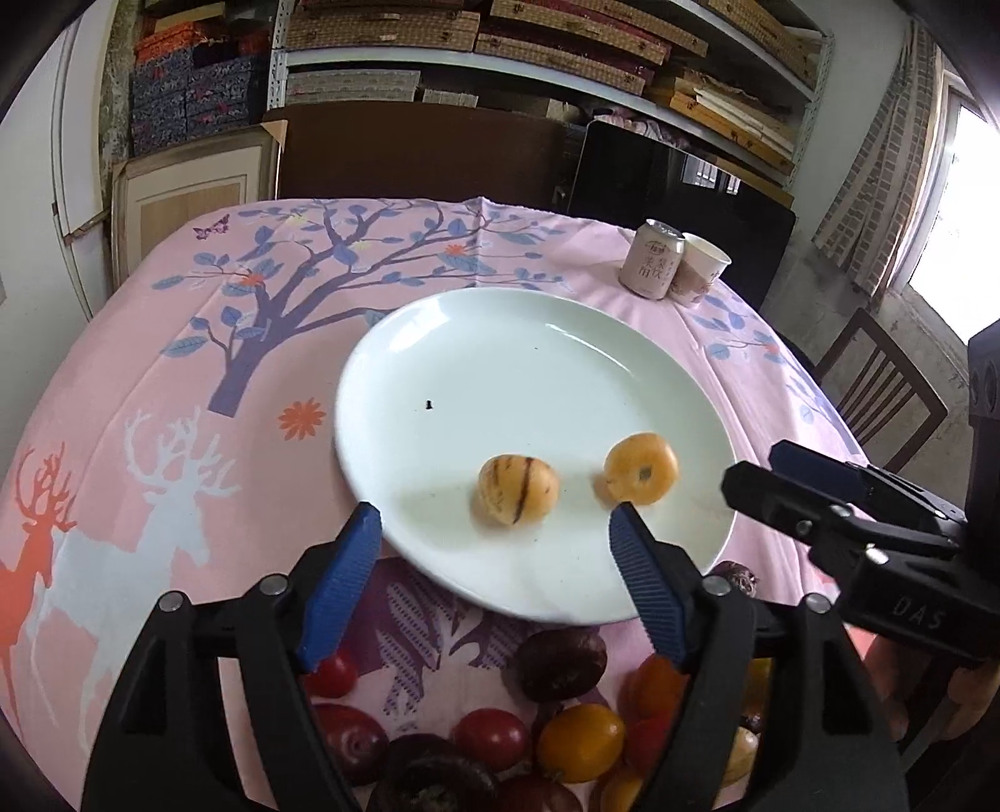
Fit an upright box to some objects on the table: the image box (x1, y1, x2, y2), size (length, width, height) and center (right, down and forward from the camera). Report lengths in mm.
dark brown fruit: [511, 628, 608, 703], [38, 30, 38], [23, 113, 137] mm
yellow tomato: [604, 432, 679, 505], [40, 32, 41], [82, 42, 219] mm

